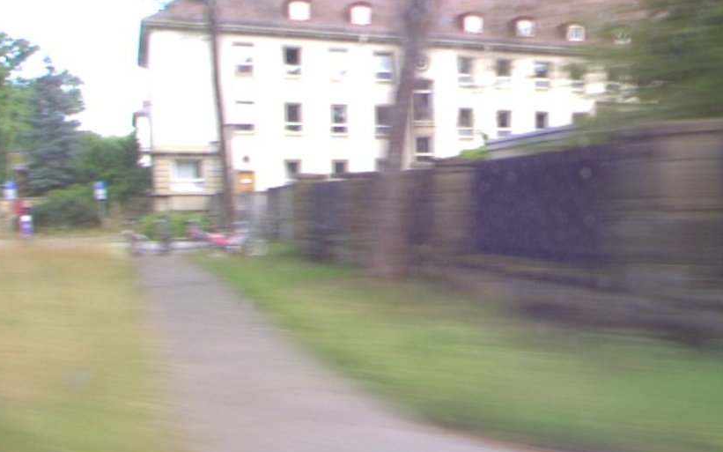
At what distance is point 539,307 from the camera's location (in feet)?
32.9

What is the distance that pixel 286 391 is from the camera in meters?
6.92

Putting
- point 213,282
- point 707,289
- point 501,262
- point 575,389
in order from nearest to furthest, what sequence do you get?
1. point 575,389
2. point 707,289
3. point 501,262
4. point 213,282

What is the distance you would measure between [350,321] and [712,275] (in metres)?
3.96

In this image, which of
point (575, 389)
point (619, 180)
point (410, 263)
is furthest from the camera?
point (410, 263)

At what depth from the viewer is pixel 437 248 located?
13628 millimetres

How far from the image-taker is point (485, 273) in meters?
11.7

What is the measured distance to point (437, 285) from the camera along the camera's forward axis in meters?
12.9

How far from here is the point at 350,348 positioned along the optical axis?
25.8 ft

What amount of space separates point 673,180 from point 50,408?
5219 mm

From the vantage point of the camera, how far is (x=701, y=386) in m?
5.08

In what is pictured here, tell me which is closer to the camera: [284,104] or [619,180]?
[619,180]

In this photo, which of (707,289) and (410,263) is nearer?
(707,289)

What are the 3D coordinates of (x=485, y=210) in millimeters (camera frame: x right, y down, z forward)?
(1806, -222, 12352)

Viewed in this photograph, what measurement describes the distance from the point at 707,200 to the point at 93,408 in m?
5.17

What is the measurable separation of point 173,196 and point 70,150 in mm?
8384

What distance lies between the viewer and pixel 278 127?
187ft

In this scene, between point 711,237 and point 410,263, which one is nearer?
point 711,237

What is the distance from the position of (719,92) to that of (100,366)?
894 centimetres

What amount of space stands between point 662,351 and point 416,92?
306 inches

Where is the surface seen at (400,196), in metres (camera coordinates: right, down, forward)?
(0.64, -0.44, 13.71)

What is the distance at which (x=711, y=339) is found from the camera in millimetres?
6773

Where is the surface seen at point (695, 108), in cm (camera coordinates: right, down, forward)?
(425, -145, 1052)
